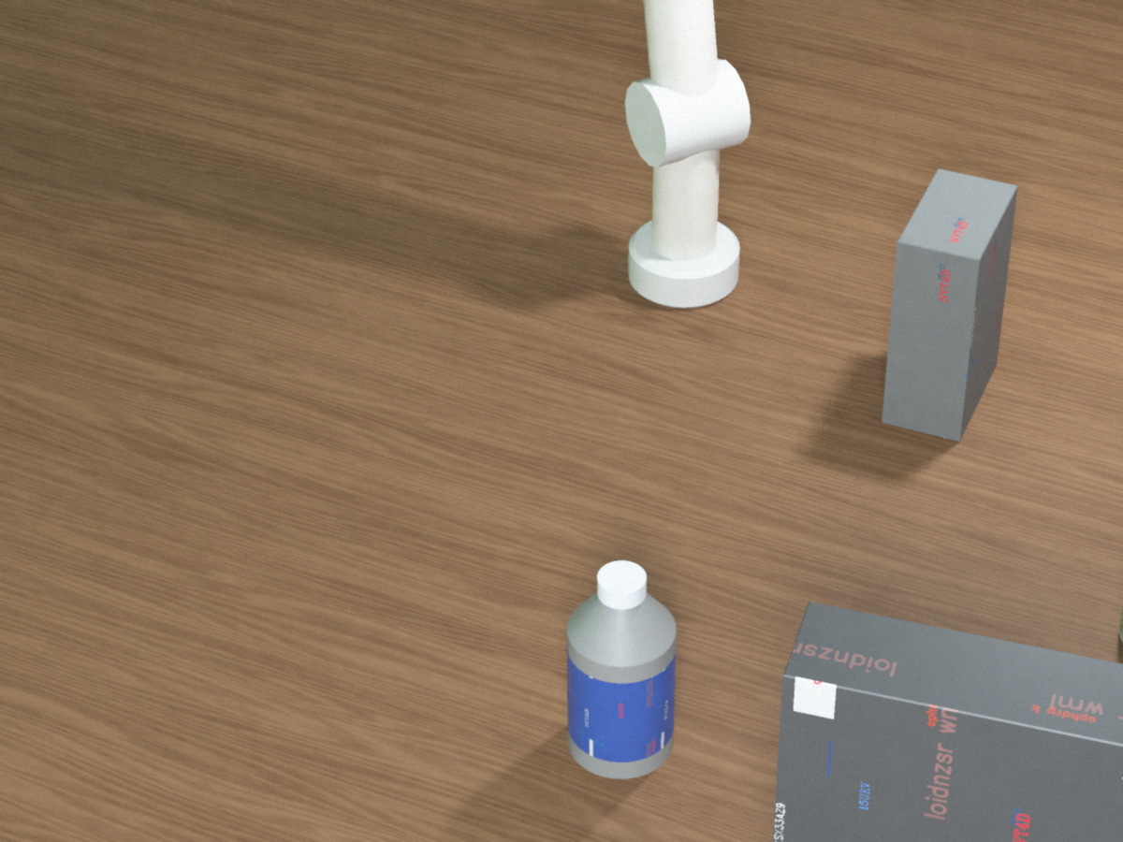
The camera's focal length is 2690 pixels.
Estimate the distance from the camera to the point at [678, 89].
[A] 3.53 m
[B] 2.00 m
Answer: B
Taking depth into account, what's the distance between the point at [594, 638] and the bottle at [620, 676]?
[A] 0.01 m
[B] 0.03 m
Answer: B
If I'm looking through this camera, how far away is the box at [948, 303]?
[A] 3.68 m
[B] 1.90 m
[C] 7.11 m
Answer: B
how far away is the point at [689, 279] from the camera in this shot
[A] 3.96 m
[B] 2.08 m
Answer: B
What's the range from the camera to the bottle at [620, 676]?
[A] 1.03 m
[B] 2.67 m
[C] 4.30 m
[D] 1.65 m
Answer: D
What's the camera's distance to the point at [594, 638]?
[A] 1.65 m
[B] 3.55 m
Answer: A
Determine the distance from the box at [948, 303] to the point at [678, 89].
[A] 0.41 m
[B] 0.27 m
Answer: B
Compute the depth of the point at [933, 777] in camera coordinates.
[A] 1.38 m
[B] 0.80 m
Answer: A
